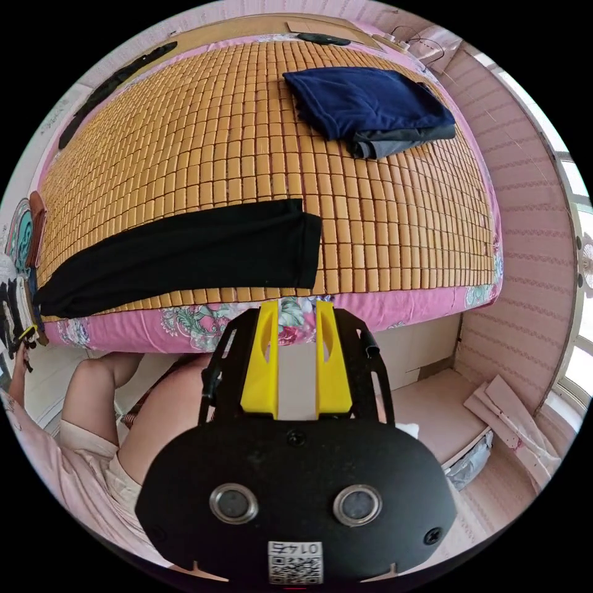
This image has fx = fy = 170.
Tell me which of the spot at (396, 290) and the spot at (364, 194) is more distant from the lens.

The spot at (396, 290).

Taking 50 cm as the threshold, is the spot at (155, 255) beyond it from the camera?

No.

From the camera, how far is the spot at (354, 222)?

24.5 cm.

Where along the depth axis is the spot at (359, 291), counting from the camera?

26.7 cm.

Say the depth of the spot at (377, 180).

23.2 cm.

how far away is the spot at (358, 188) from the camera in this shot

23.7 cm.

